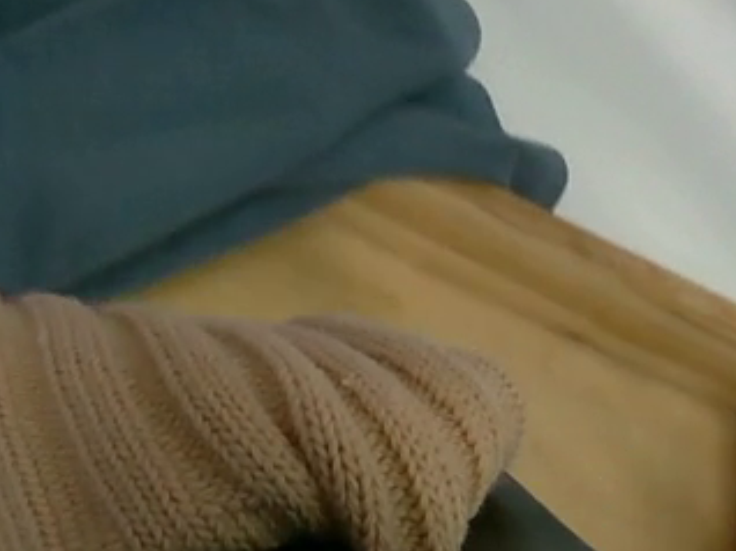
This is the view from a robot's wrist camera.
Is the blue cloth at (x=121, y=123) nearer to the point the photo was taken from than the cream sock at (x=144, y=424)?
no
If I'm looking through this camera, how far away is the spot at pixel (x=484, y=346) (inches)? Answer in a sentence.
From where the picture was taken, the spot at pixel (x=484, y=346) is about 14.1 inches away.
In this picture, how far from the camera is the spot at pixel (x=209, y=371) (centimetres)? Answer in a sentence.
From where the picture was taken, the spot at pixel (x=209, y=371) is about 9.2 centimetres away.
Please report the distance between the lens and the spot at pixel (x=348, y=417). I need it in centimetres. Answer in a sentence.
The z-distance from the camera to the spot at pixel (x=348, y=417) is 8.6 centimetres.
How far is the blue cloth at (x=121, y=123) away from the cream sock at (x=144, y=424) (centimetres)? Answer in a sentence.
The distance of the blue cloth at (x=121, y=123) from the cream sock at (x=144, y=424) is about 21.0 centimetres.
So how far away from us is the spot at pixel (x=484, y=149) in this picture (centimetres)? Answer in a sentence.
The spot at pixel (x=484, y=149) lies at roughly 34.5 centimetres from the camera.
